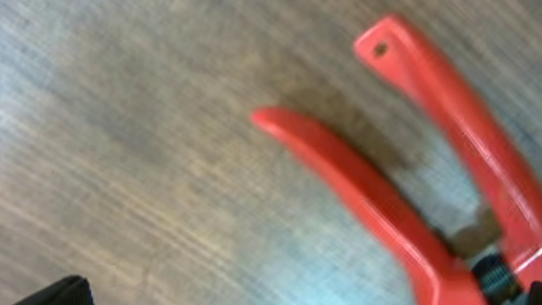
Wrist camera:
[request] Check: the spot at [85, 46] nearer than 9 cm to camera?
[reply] no
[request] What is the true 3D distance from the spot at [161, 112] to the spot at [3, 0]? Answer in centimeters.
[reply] 5.0 cm
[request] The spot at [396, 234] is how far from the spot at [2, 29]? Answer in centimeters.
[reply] 12.5 cm
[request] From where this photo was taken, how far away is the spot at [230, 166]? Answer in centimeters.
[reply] 13.4 cm
